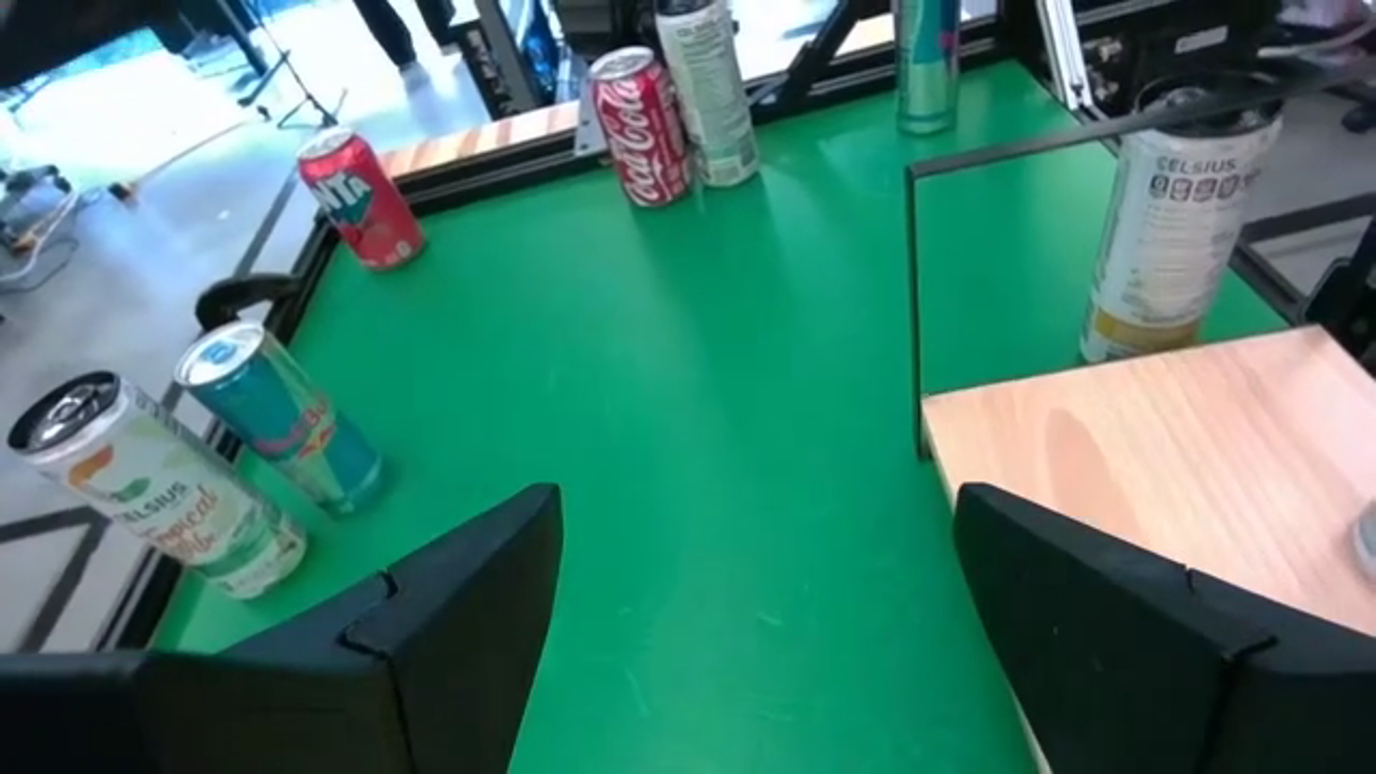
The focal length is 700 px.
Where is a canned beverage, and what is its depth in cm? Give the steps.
Position in the image: (97, 437)
Opposite edges: (131, 531), (194, 436)
Span in pixels = √((194 − 131)² + (531 − 436)²) = 114 px
Physical span ≈ 5.8 cm
Depth = focal length × physical span ÷ span in pixels = 700 × 5.8 ÷ 114 = 35.6 cm
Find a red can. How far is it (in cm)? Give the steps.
Position in the image: (347, 179)
Opposite edges: (329, 219), (390, 179)
Span in pixels = √((390 − 329)² + (219 − 179)²) = 73 px
Physical span ≈ 6.7 cm
Depth = focal length × physical span ÷ span in pixels = 700 × 6.7 ÷ 73 = 64.2 cm
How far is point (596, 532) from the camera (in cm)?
40.9
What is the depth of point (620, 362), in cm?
50.7
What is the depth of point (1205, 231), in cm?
31.5
